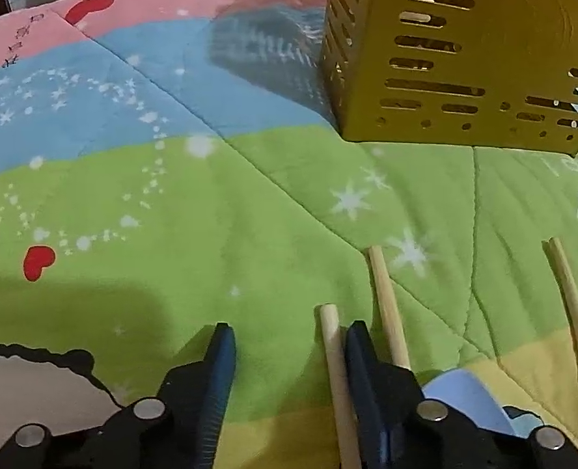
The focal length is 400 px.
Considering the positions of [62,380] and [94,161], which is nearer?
[62,380]

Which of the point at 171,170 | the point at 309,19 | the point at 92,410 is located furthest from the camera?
the point at 309,19

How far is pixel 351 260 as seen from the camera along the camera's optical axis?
0.142 m

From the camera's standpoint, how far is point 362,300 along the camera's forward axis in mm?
133

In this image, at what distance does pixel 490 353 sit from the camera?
0.122 metres

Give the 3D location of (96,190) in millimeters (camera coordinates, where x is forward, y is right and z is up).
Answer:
(151, -79, 18)

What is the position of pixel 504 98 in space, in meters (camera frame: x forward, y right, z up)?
(0.163, 0.102, 0.065)

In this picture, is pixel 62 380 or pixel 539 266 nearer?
pixel 62 380

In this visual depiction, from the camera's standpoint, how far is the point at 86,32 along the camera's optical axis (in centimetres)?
22.4

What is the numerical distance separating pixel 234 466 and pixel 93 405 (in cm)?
4.8

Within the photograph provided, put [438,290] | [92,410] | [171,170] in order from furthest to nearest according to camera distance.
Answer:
[171,170] > [438,290] > [92,410]

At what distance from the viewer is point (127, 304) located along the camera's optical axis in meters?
0.127

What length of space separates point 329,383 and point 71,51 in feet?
0.794

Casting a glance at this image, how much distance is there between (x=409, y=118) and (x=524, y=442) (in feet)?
0.470

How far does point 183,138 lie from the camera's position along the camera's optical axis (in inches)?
6.66

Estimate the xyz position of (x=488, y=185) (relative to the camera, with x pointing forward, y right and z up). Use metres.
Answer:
(0.167, 0.091, 0.023)

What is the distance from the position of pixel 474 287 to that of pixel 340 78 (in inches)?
4.30

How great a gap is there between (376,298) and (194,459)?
0.280ft

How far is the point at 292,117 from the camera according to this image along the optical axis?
0.180m

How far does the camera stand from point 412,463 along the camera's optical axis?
2.64 inches

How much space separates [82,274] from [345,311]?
9.3cm

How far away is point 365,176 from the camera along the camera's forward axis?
165 mm

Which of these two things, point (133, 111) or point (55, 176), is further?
point (133, 111)
